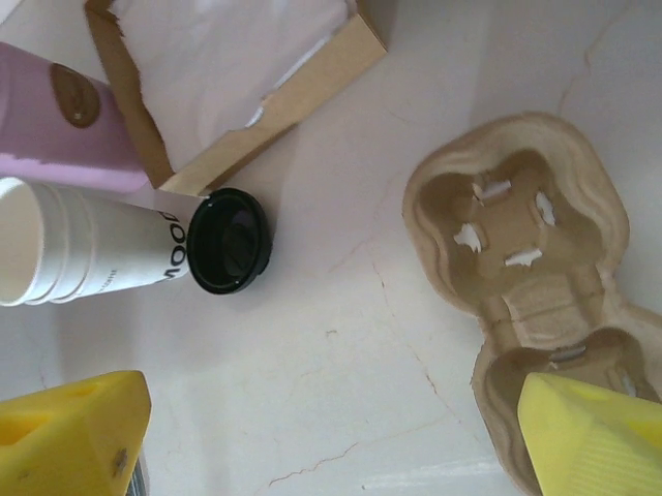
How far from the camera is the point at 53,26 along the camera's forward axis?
50.3cm

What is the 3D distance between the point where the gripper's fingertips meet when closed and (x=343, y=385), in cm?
23.1

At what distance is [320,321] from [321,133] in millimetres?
150

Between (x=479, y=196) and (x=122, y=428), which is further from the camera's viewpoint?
(x=479, y=196)

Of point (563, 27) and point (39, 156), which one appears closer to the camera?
point (563, 27)

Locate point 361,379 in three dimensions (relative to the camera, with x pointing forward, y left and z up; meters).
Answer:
(0.306, -0.024, -0.099)

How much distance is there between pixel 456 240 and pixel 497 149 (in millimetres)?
61

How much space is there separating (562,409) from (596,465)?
0.036 ft

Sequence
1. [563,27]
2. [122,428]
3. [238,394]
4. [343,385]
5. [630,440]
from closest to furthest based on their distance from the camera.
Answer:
[630,440] < [122,428] < [563,27] < [343,385] < [238,394]

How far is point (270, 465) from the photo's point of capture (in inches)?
13.51

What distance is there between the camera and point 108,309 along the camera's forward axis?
444mm

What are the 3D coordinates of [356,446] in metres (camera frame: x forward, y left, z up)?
(0.307, -0.021, -0.151)

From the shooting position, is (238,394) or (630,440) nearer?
(630,440)

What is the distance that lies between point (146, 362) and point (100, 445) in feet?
1.233

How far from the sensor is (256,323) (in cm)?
35.2

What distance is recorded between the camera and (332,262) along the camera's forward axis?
319 mm

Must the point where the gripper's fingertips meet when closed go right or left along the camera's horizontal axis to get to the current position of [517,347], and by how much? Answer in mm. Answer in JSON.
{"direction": "right", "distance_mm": 105}

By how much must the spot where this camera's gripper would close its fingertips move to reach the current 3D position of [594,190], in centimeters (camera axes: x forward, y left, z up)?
(11.1, -13.3, 6.3)

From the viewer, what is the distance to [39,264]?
0.832ft

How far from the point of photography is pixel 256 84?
323 mm

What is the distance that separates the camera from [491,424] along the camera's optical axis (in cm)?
22.3

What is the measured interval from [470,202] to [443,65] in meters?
0.098

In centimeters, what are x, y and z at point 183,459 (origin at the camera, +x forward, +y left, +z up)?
(38.9, 14.0, -20.4)

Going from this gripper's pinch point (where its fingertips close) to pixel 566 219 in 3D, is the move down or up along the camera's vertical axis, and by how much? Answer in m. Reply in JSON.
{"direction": "up", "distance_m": 0.050}

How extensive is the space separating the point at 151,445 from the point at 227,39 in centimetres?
39.4

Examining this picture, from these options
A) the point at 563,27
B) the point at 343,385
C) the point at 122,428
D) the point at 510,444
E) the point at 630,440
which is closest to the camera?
the point at 630,440

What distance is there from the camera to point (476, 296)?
9.41 inches
